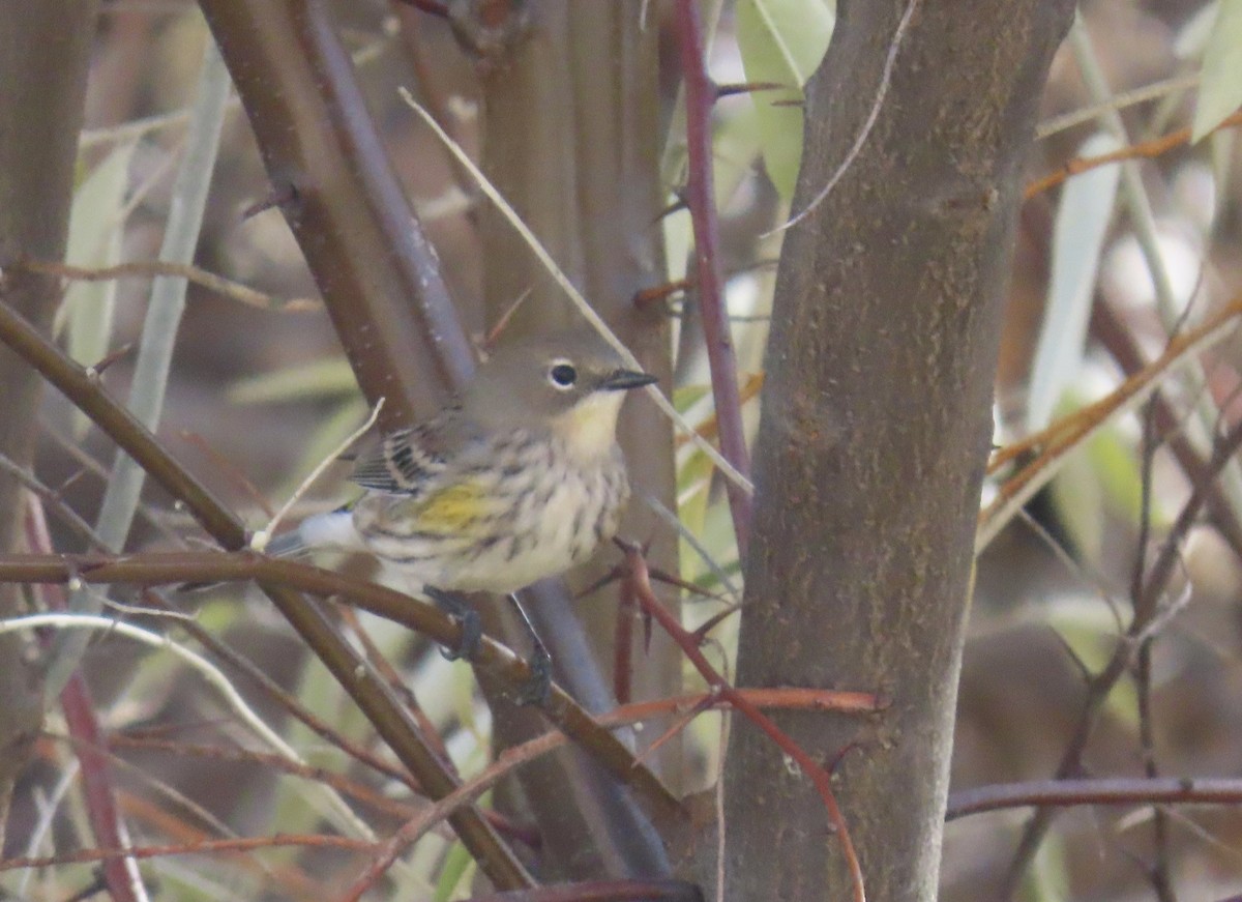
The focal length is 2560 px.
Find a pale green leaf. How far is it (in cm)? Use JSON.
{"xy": [1070, 281], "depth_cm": 80.3}
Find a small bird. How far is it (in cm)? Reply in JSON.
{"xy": [496, 474], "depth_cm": 85.0}
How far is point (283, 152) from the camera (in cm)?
70.8
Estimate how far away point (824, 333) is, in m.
0.577
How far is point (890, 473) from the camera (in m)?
0.580
